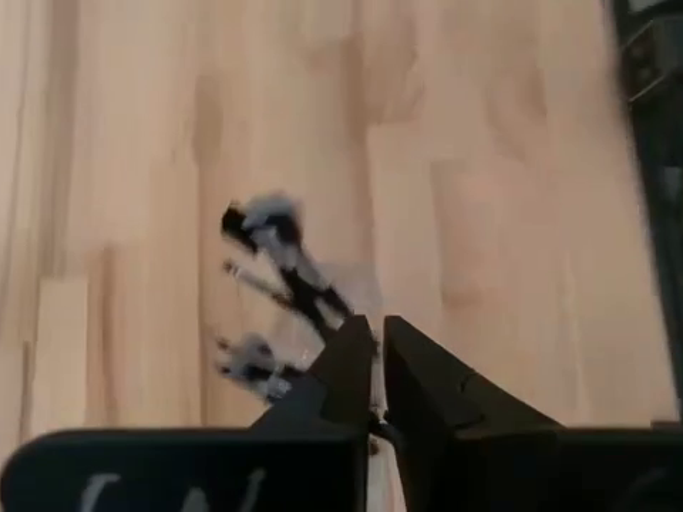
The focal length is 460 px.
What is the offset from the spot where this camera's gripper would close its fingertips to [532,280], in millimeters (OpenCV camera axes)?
(128, -2, 221)

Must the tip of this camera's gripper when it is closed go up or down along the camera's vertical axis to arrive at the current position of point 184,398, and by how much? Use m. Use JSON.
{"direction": "down", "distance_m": 0.086}

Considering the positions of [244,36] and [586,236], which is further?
[244,36]

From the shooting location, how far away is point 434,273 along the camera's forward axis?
1.107ft

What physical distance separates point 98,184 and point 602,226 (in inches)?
15.39

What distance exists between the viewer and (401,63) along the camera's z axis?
368 mm

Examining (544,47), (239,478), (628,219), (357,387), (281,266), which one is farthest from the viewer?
(544,47)

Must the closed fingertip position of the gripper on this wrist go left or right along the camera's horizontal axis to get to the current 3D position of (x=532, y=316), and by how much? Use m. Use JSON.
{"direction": "right", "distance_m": 0.127}

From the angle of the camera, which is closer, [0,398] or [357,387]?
[357,387]

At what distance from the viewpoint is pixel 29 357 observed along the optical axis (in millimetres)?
353

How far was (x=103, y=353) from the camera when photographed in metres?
0.348

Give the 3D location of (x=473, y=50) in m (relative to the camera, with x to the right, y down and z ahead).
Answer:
(0.104, -0.162, 0.364)

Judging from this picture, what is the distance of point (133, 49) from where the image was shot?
15.42 inches

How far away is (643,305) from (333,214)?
0.229 m

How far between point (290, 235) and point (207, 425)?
0.182 meters

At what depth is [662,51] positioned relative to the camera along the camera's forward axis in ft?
0.978

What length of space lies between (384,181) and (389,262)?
6.3 centimetres

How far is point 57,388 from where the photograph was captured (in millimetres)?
347

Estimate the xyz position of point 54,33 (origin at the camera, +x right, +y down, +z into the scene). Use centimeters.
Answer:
(-25.4, -19.7, 40.1)

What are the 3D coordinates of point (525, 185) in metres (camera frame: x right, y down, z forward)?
(0.136, -0.052, 0.343)

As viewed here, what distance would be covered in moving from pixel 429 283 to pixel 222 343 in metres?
0.159

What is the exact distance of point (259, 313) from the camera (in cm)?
34.3

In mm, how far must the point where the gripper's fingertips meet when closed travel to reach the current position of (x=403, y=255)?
236

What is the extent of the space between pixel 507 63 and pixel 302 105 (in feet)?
0.537

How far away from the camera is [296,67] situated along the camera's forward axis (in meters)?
0.375

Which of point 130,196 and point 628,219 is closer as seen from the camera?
point 628,219

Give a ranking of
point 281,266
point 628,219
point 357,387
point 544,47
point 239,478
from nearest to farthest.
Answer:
point 239,478
point 357,387
point 281,266
point 628,219
point 544,47
